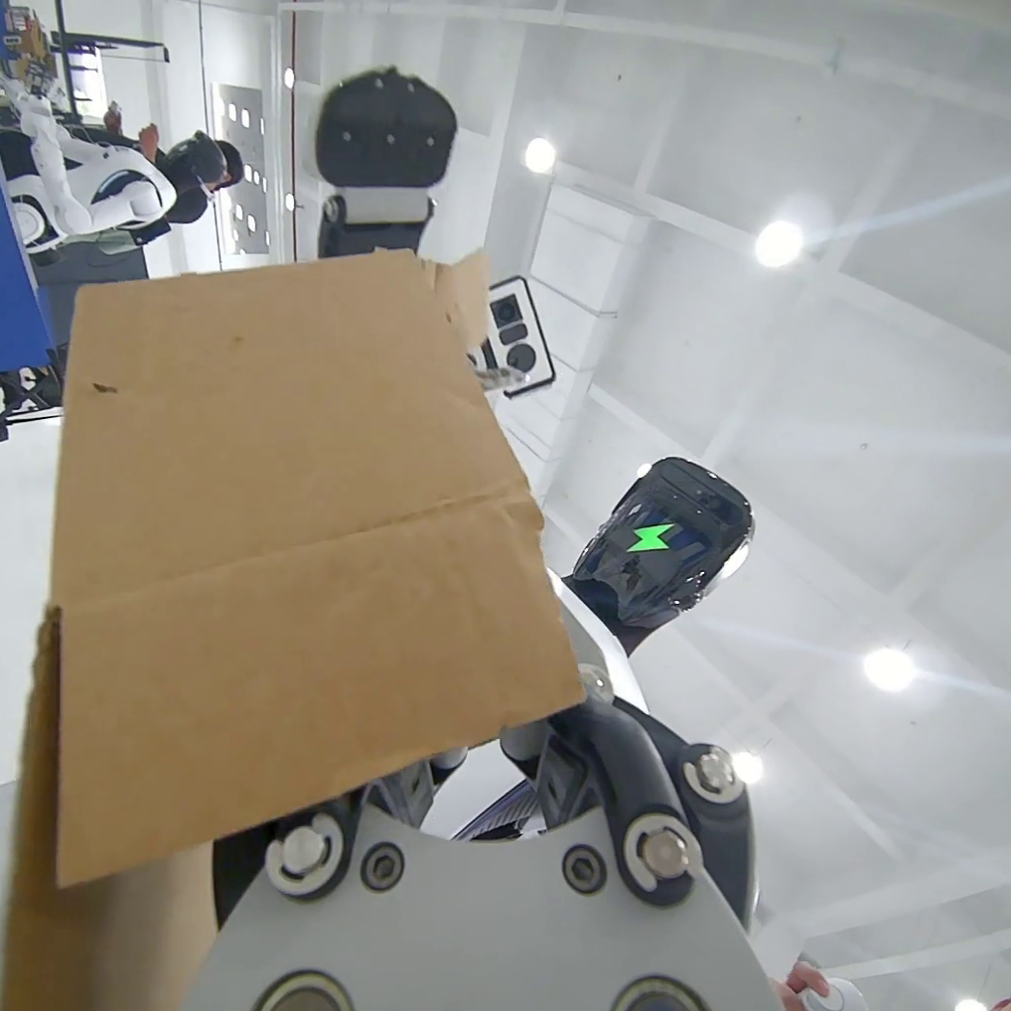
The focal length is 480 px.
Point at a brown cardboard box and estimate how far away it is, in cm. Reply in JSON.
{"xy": [302, 591], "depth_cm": 7.0}
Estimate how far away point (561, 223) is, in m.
4.876
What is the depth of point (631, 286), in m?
4.860
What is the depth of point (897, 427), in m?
3.746
